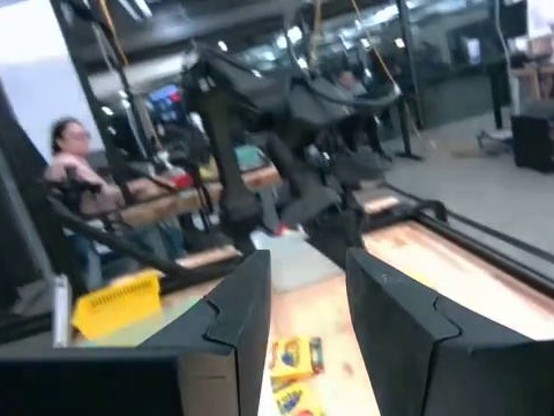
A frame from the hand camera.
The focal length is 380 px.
**What's the distance to the surface at <194, 182> from the camera position in cm?**
182

**What's the distance to the surface at <369, 28> from the camera position in cm?**
462

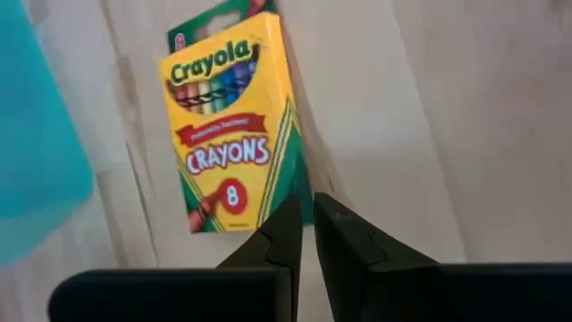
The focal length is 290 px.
**What's the distance to the surface at <327, 29> from the camera position in cm?**
12

**What's the distance to the surface at <105, 85> from the camera position in cm?**
20

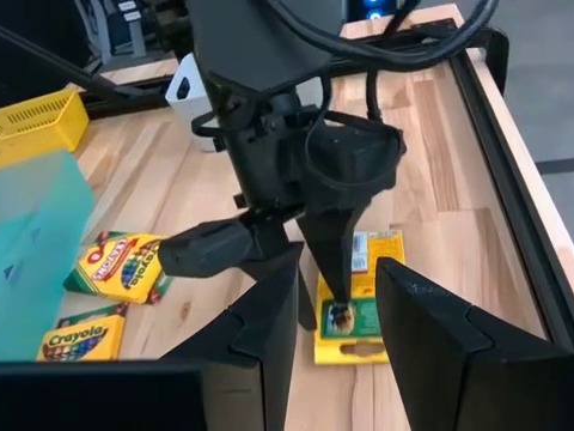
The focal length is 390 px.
**What's the distance to the surface at <269, 408> from the camera position in cm?**
7

**What's the distance to the surface at <517, 96> from the camera position in cm?**
171

